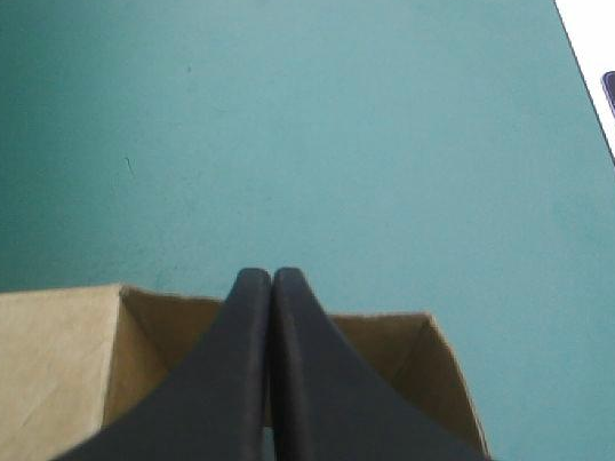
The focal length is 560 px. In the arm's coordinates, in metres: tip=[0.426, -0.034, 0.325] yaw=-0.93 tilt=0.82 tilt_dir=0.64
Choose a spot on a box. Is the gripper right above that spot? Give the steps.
Box: pixel (2, 359)
Where the gripper would land: (262, 394)
Gap right in the picture ≈ -0.082 m
Gap up in the picture ≈ -0.003 m
Picture right, in the arm's axes = (cos(yaw), sin(yaw)) = (cos(-0.93), sin(-0.93)) = (0.598, -0.802)
Picture up, in the arm's axes = (-sin(yaw), cos(yaw)) = (0.802, 0.598)
Move = gap right × picture right + gap up × picture up = -0.082 × (0.598, -0.802) + (-0.003) × (0.802, 0.598) = (-0.051, 0.064) m
New position = tip + move = (0.426, -0.034) + (-0.051, 0.064) = (0.375, 0.030) m
Length of the move = √((-0.051)² + 0.064²) = 0.082 m
Lined up (within 0.02 m)? 0.082 ≥ 0.02, so no
